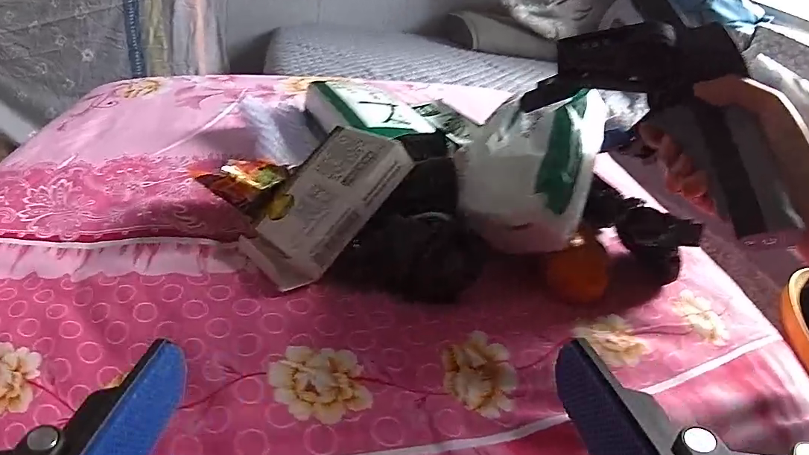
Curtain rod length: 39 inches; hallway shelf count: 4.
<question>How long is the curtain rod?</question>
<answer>39 inches</answer>
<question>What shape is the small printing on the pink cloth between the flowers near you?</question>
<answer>The small printed marks are rings, or open circles.</answer>
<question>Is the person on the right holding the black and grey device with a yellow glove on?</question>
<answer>No, the hand holding the device is bare.</answer>
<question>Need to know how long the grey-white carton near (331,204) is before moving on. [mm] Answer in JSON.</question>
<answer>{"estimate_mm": 111}</answer>
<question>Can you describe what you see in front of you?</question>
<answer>A pile of packaging, including cartons, a white and green bag, black plastic and a shiny orange wrapper, sits on a pink flowered cloth. A hand on the right holds a black and grey device over the cloth, and two blue-padded gripper fingers show at the bottom. Behind the pile are a grey quilted surface and some fabric.</answer>
